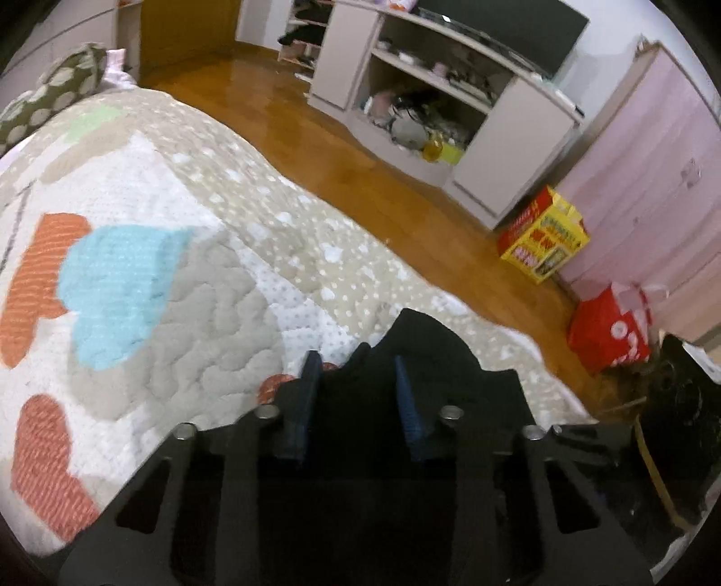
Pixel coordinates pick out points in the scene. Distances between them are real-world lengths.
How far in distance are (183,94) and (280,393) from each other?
1954 millimetres

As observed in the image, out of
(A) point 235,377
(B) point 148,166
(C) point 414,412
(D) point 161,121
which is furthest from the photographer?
(D) point 161,121

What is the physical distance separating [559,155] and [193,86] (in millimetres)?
2097

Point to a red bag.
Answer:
(608,329)

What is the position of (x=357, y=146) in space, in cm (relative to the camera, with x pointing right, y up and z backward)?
(0.3, 71.1, -119.1)

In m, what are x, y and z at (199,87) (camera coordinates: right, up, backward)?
(-1.024, 1.352, -1.204)

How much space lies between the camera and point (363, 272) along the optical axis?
0.574 feet

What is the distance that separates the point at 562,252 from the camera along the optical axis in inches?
35.26

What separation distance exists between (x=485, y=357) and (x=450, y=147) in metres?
1.13

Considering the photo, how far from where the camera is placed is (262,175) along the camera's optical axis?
0.20m

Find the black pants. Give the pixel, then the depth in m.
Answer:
(424, 343), 0.135 m

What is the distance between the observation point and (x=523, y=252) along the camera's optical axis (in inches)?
38.50

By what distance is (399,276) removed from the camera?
0.19m

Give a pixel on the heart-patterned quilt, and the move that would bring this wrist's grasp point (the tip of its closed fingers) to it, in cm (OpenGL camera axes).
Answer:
[135, 280], offset (-11.8, 4.3, 1.6)

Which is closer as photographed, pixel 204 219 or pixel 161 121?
pixel 204 219

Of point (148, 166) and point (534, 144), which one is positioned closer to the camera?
point (148, 166)

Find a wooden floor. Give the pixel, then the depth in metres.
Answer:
(280, 113), 1.202 metres

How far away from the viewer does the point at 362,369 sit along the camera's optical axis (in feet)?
0.40

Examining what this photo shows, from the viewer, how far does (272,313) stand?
5.34 inches

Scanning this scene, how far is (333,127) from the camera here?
123.4 centimetres

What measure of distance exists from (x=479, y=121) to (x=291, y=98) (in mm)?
1071
